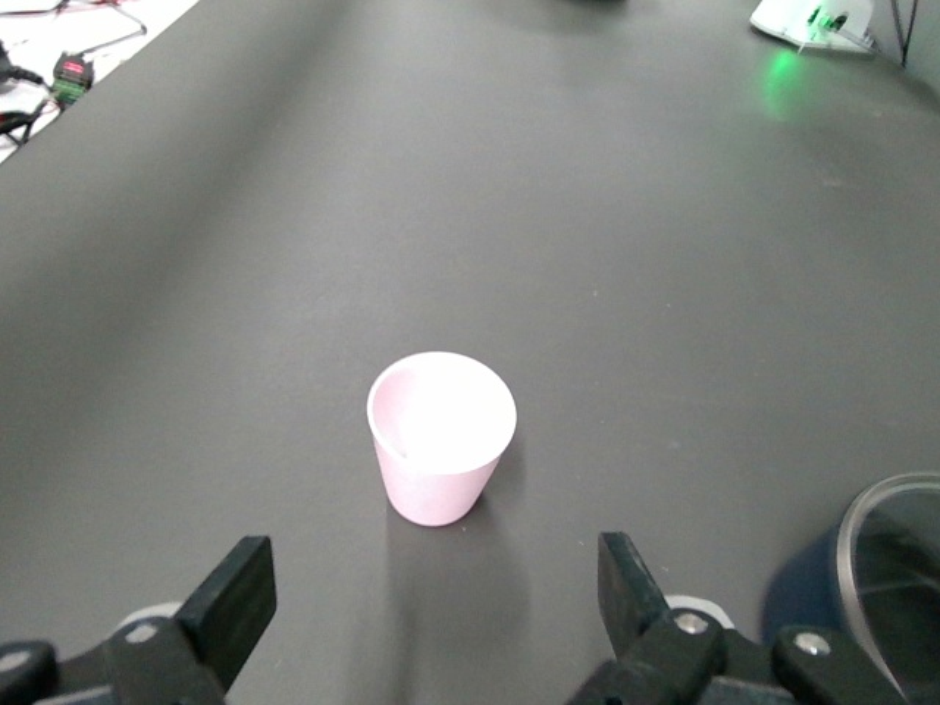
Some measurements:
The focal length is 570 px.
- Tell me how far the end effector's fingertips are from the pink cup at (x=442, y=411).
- 17.4 centimetres
